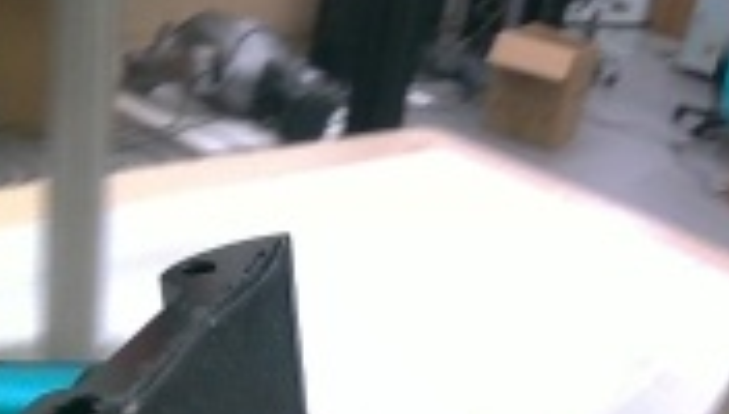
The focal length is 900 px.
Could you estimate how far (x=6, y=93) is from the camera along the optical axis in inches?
89.44

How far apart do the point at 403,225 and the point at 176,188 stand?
0.145 meters

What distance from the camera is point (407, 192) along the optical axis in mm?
676

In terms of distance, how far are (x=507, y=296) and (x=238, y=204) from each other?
183 millimetres

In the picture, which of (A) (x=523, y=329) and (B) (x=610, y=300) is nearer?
(A) (x=523, y=329)

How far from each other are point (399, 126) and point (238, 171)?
996 millimetres

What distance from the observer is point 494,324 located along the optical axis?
501 mm

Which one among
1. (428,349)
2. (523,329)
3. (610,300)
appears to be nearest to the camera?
(428,349)

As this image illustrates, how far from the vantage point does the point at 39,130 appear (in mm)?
2335

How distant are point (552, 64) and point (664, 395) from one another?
100.73 inches

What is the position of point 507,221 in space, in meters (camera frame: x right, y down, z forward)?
(0.106, 0.011, 0.658)

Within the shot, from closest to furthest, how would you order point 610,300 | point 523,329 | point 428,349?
point 428,349 < point 523,329 < point 610,300

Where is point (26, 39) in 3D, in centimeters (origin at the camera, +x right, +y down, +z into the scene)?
(-73.7, -37.4, 223.3)

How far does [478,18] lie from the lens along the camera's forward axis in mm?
3748

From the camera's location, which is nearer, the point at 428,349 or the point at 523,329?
the point at 428,349

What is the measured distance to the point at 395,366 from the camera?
0.445 metres

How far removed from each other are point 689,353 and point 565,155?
2577mm

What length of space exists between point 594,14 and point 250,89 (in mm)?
1899

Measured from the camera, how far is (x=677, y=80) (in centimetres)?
383.0

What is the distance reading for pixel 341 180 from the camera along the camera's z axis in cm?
67.6

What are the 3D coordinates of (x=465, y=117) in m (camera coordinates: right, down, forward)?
(0.371, -0.318, 3.234)

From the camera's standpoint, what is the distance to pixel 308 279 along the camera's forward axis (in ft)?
1.699
